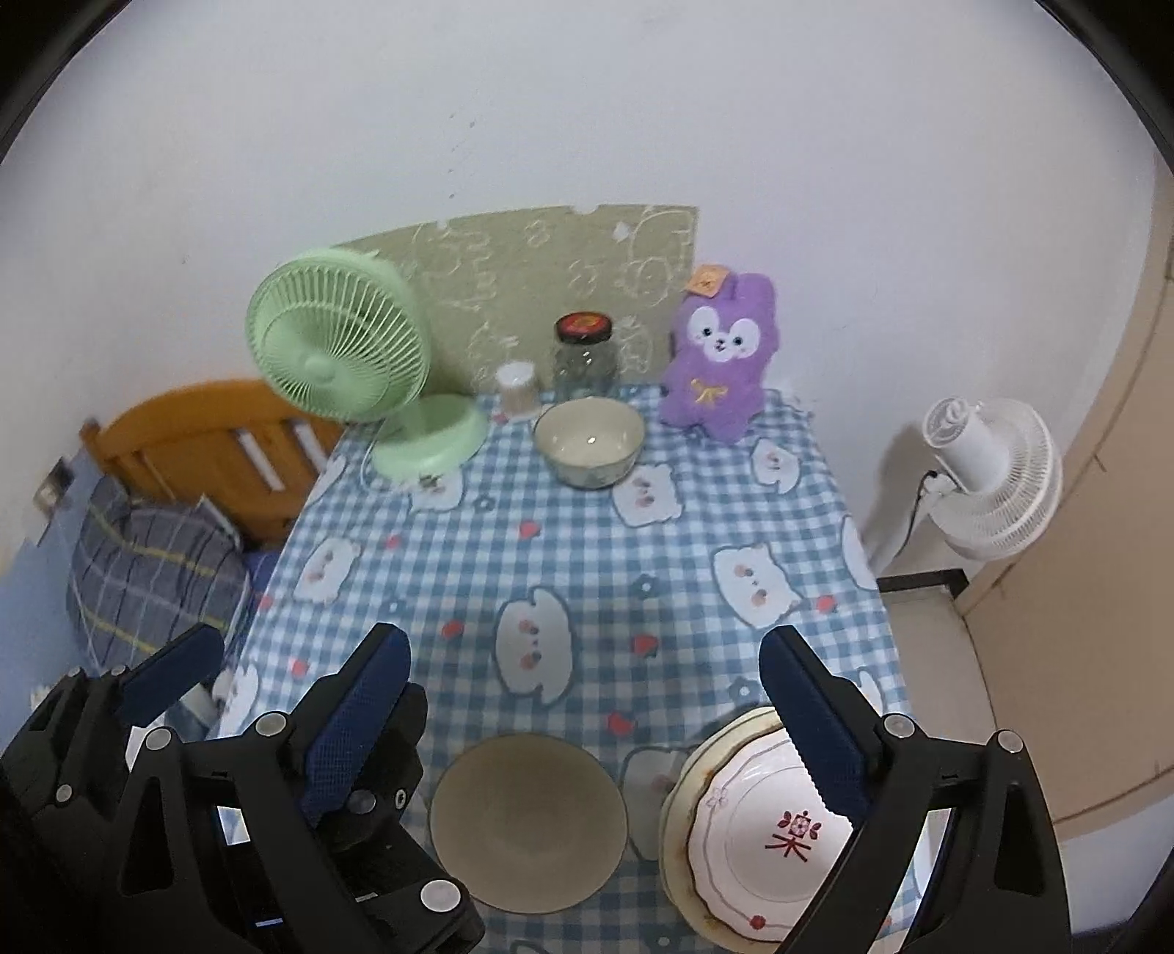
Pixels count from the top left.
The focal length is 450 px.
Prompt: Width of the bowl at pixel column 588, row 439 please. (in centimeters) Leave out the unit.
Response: 12

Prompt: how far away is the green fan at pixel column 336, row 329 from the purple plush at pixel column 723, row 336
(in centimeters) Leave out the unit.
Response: 43

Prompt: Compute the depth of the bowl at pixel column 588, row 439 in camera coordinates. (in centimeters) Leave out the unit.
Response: 54

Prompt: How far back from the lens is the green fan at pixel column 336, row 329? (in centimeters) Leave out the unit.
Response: 35

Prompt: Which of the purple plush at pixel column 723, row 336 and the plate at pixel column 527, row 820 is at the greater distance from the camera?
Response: purple plush

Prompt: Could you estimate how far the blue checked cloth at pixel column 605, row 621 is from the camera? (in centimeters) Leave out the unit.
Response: 42

